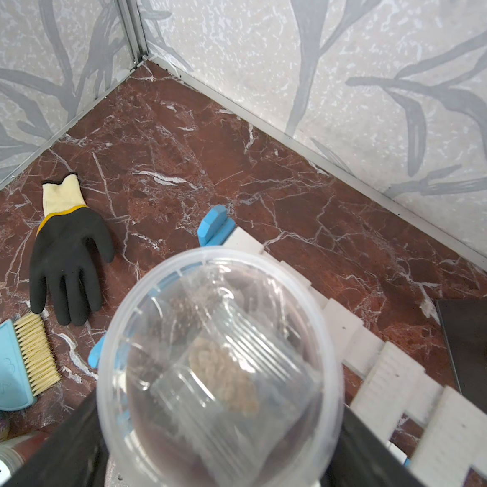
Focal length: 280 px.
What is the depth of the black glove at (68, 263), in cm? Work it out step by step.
Physical size ≈ 10.2 cm
Edge pixels: (32, 254), (95, 270)
Size in pixels = sqrt((95 - 32)^2 + (270 - 254)^2) = 65 px
Distance from the camera = focal length * physical size / size in pixels = 280 * 10.2 / 65 = 43.9 cm
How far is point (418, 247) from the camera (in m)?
0.443
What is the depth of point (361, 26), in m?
0.345
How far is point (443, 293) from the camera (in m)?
0.418
